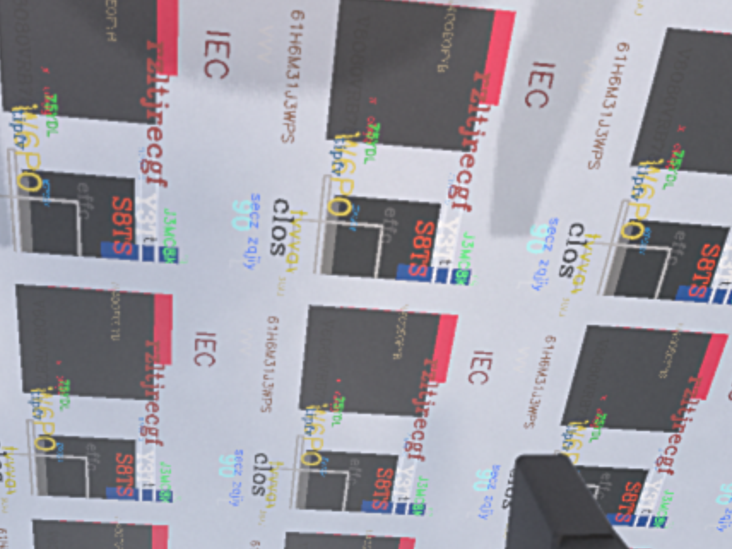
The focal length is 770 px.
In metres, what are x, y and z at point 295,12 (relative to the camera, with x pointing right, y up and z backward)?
(-0.012, 0.042, -0.125)

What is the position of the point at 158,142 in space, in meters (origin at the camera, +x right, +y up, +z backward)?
(-0.035, 0.022, -0.130)

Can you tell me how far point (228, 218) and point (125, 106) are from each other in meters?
0.03

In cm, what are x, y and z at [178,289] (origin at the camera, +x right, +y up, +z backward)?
(-3.5, -0.3, -14.0)

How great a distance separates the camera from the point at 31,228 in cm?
13.3

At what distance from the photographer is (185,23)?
0.405 ft

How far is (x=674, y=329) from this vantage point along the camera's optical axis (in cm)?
15.4

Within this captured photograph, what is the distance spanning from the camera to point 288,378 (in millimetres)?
149

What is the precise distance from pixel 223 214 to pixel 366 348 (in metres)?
0.04

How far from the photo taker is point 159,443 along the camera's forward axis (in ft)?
0.50

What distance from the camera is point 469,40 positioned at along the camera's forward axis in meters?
0.13

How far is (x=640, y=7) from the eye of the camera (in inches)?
5.14

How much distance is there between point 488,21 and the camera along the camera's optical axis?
5.06 inches

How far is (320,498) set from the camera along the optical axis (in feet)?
0.53
